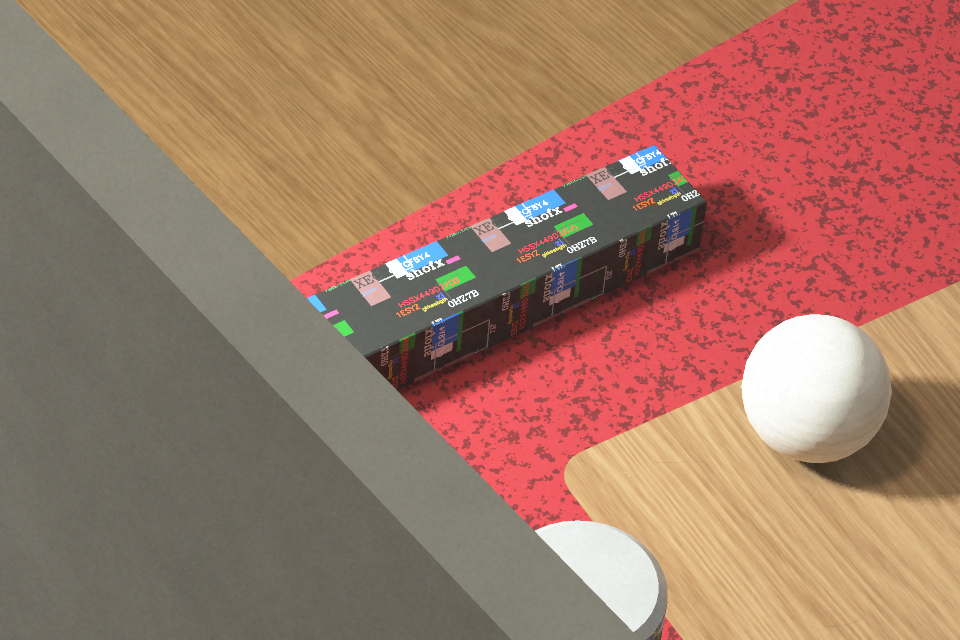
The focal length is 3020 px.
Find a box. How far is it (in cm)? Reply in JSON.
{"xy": [518, 267], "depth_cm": 138.9}
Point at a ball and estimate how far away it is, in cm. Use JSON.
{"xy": [816, 388], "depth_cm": 132.1}
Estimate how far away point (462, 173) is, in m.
2.744
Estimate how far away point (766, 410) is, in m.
1.334
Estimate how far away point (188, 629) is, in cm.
72.6
